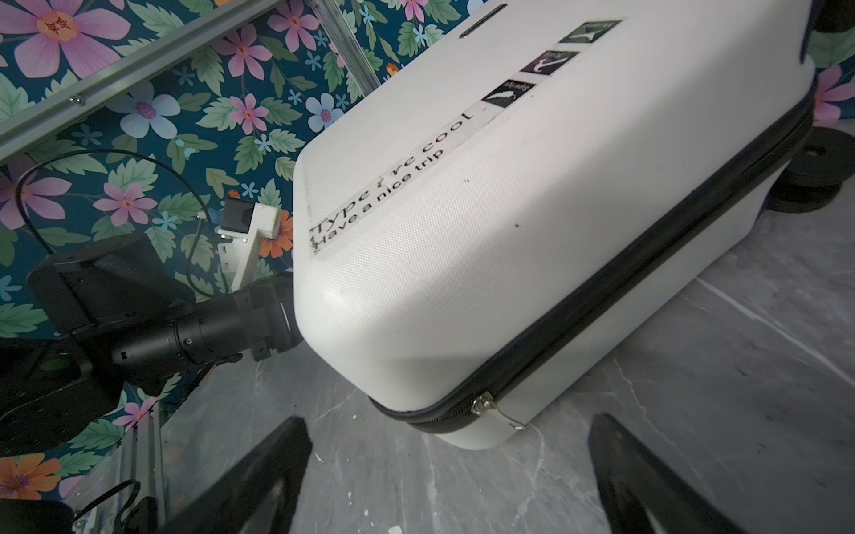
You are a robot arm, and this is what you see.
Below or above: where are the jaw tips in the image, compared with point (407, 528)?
above
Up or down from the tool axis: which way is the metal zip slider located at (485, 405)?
down
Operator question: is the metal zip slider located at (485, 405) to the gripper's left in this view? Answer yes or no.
no
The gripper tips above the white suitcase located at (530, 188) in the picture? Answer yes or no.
no
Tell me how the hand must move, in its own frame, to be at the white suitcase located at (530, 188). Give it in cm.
3.8 cm to the right, 5.5 cm up, 6.5 cm forward
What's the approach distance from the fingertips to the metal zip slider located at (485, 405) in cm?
5.7 cm
